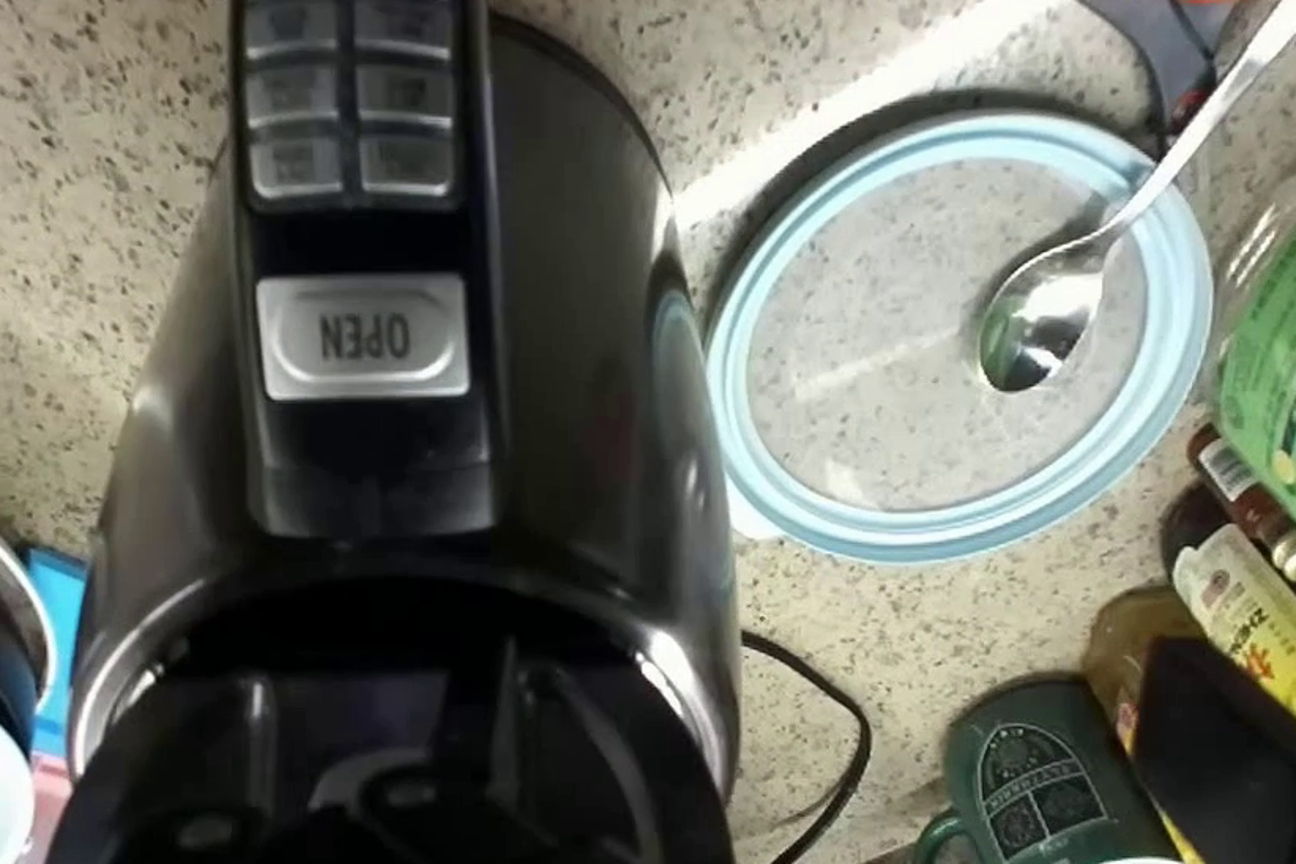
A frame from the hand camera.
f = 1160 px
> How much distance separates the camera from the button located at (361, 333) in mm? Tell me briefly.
The depth is 177 mm.
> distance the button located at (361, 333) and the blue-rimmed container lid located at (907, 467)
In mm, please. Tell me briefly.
approx 338 mm
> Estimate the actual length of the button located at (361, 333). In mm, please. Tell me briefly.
31 mm or so.
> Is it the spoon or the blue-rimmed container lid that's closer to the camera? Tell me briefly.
That would be the spoon.
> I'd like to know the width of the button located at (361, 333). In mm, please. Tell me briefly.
About 18 mm across.
